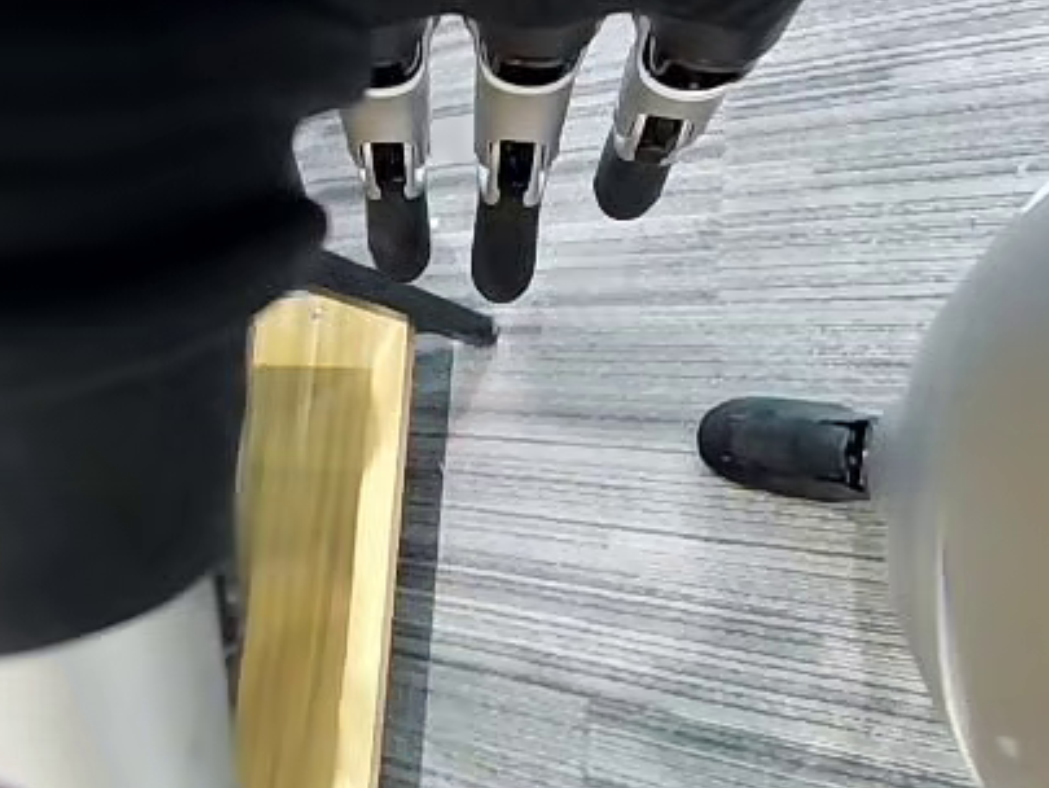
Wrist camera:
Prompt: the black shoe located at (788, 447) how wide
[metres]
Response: A gripper closing on the black shoe located at (788, 447) needs an opening of about 0.062 m.

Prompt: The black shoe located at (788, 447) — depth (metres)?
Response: Relative to the camera, the black shoe located at (788, 447) sits at a depth of 0.510 m.

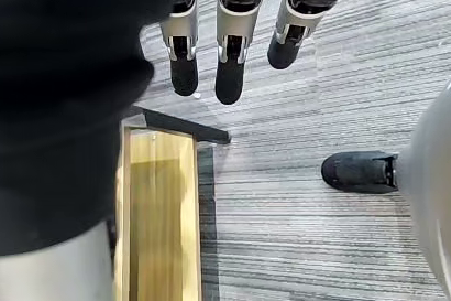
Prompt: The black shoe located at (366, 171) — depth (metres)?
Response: Relative to the camera, the black shoe located at (366, 171) sits at a depth of 0.502 m.

